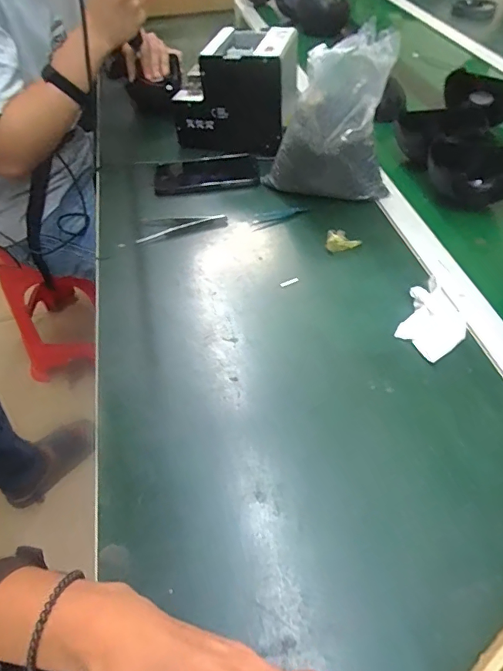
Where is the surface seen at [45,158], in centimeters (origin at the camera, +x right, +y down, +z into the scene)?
(-38.6, -33.2, 84.3)

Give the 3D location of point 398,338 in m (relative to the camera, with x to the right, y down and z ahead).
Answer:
(0.156, 0.003, 0.478)

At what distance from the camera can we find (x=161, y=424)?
16.54 inches

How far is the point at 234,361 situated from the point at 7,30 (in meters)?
0.63

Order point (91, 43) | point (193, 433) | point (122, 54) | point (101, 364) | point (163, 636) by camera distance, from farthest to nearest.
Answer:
point (122, 54), point (91, 43), point (101, 364), point (193, 433), point (163, 636)

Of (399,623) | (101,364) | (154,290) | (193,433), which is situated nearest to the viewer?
(399,623)

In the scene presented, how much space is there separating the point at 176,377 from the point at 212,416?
0.198 feet

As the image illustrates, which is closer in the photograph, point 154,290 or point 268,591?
point 268,591

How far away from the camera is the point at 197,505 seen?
37.1 cm

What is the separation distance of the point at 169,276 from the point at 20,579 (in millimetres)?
349

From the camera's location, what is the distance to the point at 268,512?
1.195 ft

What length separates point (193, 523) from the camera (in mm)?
362

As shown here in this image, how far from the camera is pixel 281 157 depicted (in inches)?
24.57

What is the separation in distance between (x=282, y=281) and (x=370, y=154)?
0.21 metres

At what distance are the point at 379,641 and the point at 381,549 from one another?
0.200 feet

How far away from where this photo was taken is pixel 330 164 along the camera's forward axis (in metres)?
0.58

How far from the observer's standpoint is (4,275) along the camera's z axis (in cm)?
107.4

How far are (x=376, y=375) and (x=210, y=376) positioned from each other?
169 mm

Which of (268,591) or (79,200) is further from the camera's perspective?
(79,200)

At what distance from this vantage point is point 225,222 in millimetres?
616

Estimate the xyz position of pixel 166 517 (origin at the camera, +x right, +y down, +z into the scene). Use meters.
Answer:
(-0.069, 0.148, 0.365)

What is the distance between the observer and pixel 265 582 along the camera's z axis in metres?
0.33

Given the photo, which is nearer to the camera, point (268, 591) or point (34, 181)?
point (268, 591)
